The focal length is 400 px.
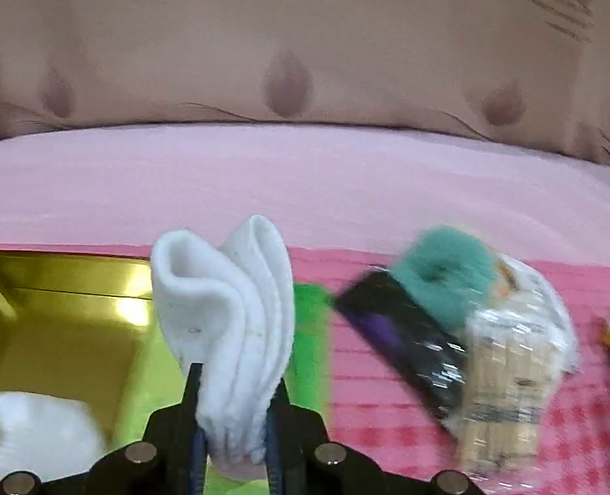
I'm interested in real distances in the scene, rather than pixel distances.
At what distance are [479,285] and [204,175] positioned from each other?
0.279m

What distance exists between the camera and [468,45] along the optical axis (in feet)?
1.307

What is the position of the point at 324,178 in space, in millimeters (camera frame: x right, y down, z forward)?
(20, -70, 403)

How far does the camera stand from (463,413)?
219 mm

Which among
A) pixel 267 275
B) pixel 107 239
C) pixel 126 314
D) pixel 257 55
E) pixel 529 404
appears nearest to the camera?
pixel 267 275

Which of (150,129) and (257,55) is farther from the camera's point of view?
(150,129)

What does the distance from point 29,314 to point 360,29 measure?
0.429 meters

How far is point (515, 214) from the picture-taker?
39.5cm

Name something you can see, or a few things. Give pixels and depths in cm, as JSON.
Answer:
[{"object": "open gold box", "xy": [26, 332], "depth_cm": 24.5}, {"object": "green tissue box", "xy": [309, 338], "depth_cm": 20.0}, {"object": "black packet", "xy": [403, 352], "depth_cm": 25.4}, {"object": "folded white sock", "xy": [230, 312], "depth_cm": 11.6}]

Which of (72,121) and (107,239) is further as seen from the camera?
(72,121)

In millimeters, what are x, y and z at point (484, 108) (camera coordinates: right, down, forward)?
(238, -178, 459)

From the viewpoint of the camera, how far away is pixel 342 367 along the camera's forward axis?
0.849 feet

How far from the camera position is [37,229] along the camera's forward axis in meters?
0.327

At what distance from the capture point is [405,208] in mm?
383

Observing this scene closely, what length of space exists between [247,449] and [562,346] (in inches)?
10.08

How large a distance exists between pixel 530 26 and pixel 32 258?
56.0cm

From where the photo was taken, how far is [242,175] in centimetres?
39.7

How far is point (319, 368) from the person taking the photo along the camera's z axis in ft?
0.626
